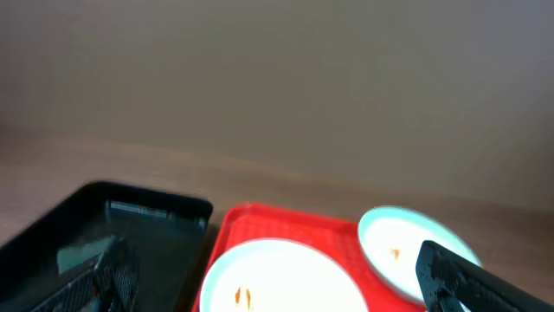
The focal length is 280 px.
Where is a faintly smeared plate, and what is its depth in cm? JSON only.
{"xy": [272, 276], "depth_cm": 35.4}
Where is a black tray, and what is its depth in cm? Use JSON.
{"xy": [158, 219], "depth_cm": 41.0}
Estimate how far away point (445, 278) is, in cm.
7.9
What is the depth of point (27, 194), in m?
0.405
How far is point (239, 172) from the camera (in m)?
0.592
